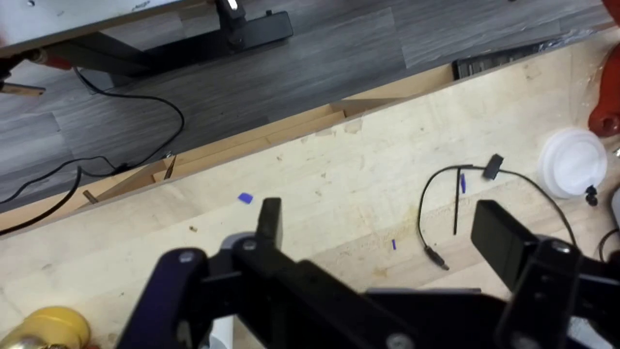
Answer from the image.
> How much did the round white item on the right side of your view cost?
I can't tell its price from a photo.
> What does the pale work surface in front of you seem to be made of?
Light-coloured wood.
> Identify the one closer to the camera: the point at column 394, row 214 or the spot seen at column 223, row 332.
The spot seen at column 223, row 332.
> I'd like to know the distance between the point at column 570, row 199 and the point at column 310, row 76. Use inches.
40 inches.
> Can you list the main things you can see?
A table, an open drawer, black cables, small blue pieces, a round white item, a yellow object, something orange-red and a grey floor.
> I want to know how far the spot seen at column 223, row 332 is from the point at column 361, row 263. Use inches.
7 inches.
